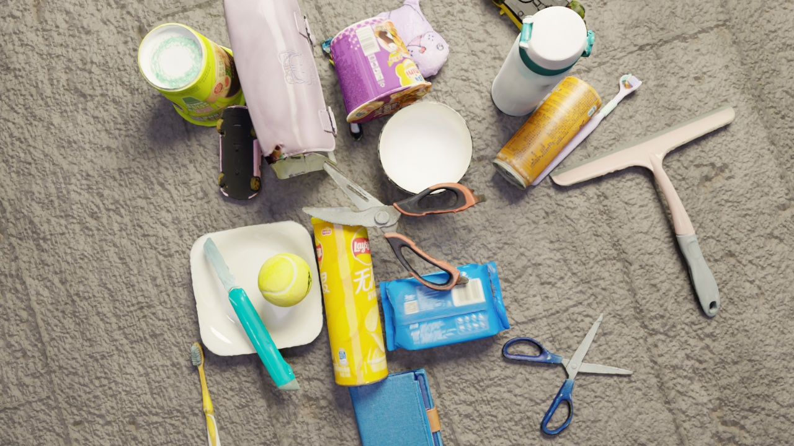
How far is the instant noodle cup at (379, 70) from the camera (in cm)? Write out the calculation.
Edge pixels: (349, 25), (394, 112)
Actual size across the line of sight ≈ 12.1 cm
Size in the image = √((394 − 349)² + (112 − 25)²) = 98 px
Focal length ≈ 570 px
Distance from the camera = focal length × actual size / size in the image = 570 × 12.1 / 98 = 70.4 cm
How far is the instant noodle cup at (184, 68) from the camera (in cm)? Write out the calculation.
Edge pixels: (161, 24), (240, 105)
Actual size across the line of sight ≈ 14.0 cm
Size in the image = √((240 − 161)² + (105 − 24)²) = 113 px
Distance from the camera = focal length × actual size / size in the image = 570 × 14.0 / 113 = 70.6 cm
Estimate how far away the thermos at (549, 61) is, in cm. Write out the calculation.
Edge pixels: (492, 101), (579, 15)
Actual size across the line of sight ≈ 13.7 cm
Size in the image = √((579 − 492)² + (101 − 15)²) = 122 px
Distance from the camera = focal length × actual size / size in the image = 570 × 13.7 / 122 = 64.0 cm
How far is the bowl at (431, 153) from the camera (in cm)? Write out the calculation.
Edge pixels: (378, 147), (472, 147)
Actual size across the line of sight ≈ 11.9 cm
Size in the image = 472 − 378 = 94 px
Distance from the camera = focal length × actual size / size in the image = 570 × 11.9 / 94 = 72.2 cm
